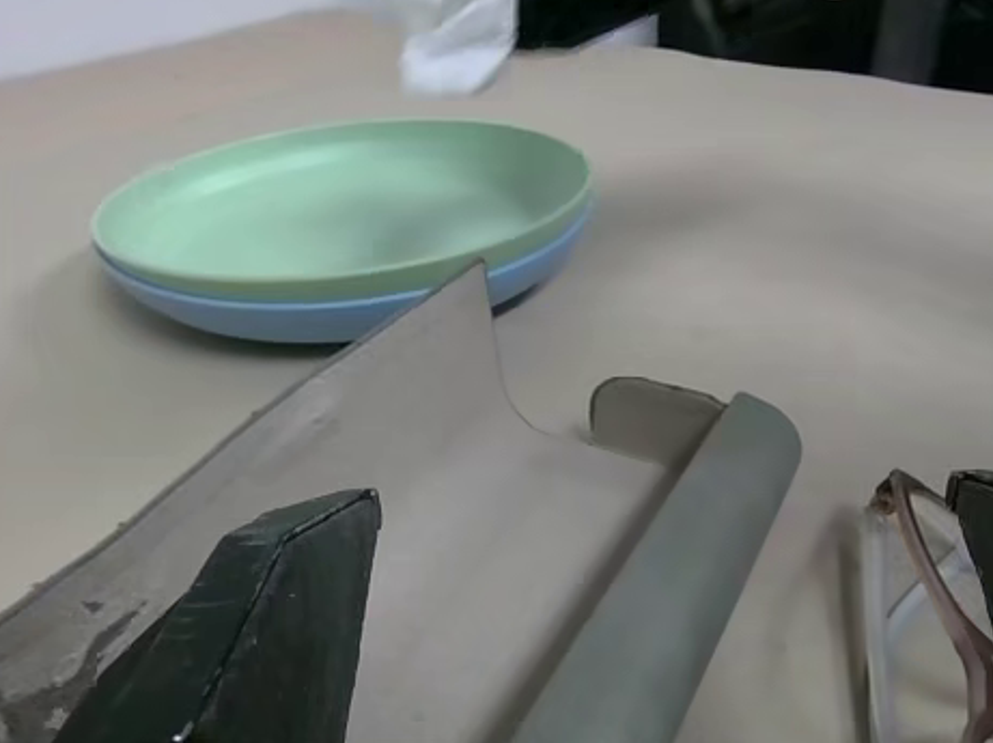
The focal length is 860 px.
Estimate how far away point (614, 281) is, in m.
0.33
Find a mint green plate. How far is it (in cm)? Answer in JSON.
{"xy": [337, 212], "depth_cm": 36.8}
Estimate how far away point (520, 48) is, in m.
0.26
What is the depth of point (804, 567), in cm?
20.5
